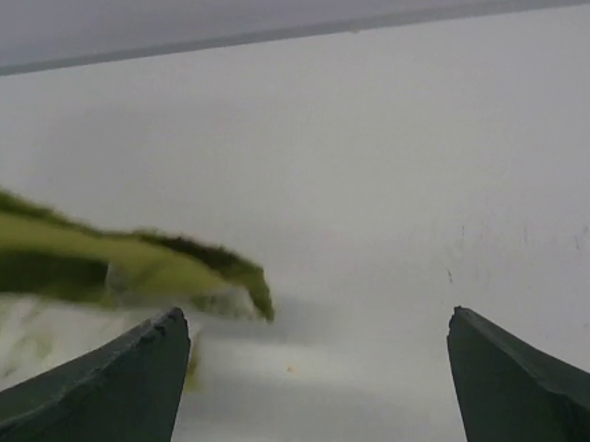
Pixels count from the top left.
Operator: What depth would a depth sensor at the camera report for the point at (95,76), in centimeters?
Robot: about 68.8 cm
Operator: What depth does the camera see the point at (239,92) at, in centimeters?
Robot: about 59.0 cm
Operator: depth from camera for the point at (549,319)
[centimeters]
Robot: about 37.6 cm
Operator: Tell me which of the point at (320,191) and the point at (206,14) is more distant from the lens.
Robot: the point at (206,14)
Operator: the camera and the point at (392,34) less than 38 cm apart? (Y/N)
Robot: N
